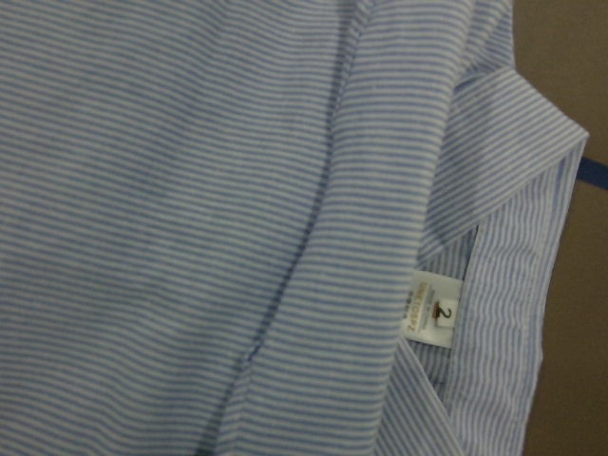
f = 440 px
> Point to a striped cloth, then give the depth in m. If something is missing from the image, reply 'unknown'.
(190, 190), 0.15 meters
> What depth would a depth sensor at the camera report for the label? Give it in m. A rough figure will do. If something is missing from the image, reply 'unknown'.
~0.16 meters
> Camera-to-spot at (453, 127) range? Give it in m. A rough figure will do.
~0.17 meters
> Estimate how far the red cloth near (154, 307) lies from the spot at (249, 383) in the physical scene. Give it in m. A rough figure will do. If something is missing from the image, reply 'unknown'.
unknown
